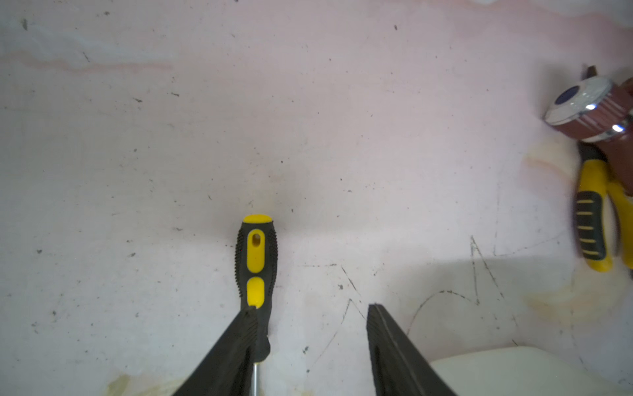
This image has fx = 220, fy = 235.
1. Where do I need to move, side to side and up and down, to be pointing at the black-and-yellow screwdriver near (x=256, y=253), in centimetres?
Left: 3.1 cm, up: 0.5 cm.
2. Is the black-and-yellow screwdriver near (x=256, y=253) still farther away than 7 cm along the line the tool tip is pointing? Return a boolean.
False
